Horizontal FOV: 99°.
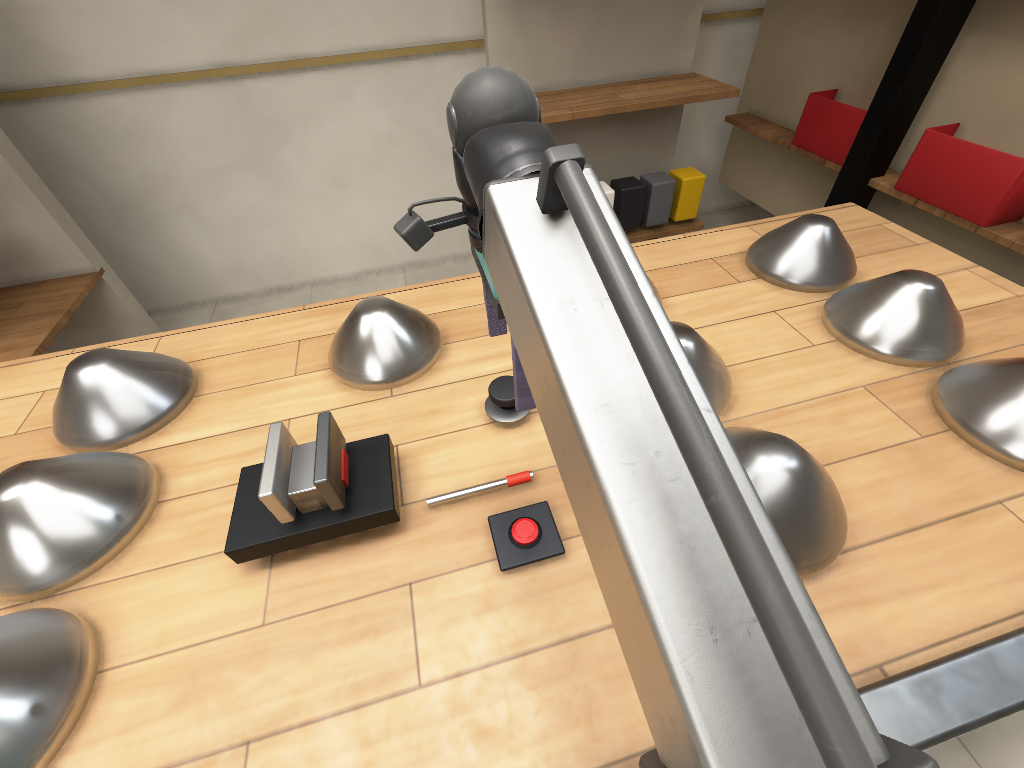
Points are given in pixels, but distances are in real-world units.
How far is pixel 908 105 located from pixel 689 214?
2.825ft

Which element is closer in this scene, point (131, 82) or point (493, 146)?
point (493, 146)

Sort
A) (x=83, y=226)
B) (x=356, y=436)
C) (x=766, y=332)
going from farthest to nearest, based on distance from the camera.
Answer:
1. (x=83, y=226)
2. (x=766, y=332)
3. (x=356, y=436)

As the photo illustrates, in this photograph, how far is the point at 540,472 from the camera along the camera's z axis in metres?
0.758

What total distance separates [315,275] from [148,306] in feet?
3.327

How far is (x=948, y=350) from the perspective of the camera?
0.866m

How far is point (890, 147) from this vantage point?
178.8 cm

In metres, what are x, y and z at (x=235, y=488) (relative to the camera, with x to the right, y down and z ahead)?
(-0.485, 0.183, 0.769)

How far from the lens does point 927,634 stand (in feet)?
1.828

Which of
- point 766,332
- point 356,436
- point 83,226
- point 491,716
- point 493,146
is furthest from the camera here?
point 83,226

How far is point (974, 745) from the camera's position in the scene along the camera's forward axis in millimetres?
1135

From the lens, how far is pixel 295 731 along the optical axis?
20.60 inches

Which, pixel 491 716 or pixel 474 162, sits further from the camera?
pixel 491 716

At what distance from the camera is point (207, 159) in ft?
7.544

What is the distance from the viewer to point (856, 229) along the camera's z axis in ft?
4.196

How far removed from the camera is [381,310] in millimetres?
906

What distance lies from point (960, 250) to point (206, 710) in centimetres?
264.2

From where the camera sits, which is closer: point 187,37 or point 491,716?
point 491,716

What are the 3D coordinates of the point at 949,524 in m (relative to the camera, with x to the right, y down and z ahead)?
(0.653, 0.210, 0.655)

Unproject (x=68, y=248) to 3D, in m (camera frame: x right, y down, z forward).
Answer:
(-1.914, -0.585, 1.893)

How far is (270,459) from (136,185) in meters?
2.611

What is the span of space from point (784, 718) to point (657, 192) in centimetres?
230.7

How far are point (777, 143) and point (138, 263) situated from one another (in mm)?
3608
